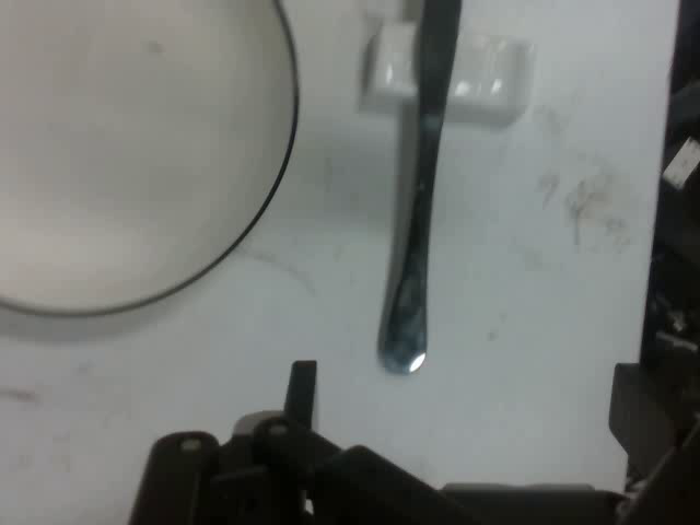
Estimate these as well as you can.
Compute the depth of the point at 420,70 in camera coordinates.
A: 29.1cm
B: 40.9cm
A
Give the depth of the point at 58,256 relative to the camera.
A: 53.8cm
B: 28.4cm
B
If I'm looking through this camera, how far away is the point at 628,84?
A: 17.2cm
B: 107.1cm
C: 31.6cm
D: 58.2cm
C
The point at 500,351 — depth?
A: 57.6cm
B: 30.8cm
B
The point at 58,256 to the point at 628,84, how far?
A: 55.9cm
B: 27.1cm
B
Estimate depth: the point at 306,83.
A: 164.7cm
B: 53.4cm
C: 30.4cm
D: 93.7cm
C
